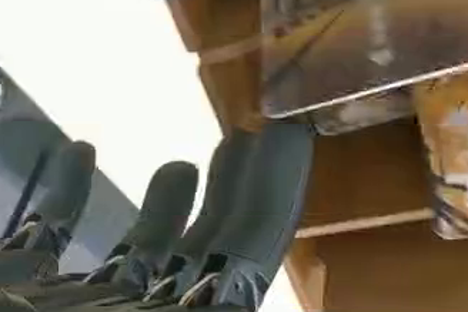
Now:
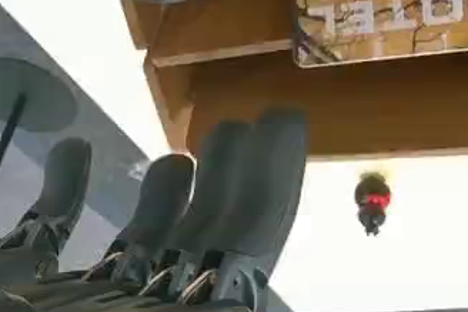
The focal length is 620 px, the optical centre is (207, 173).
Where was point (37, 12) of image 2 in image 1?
[59, 92]
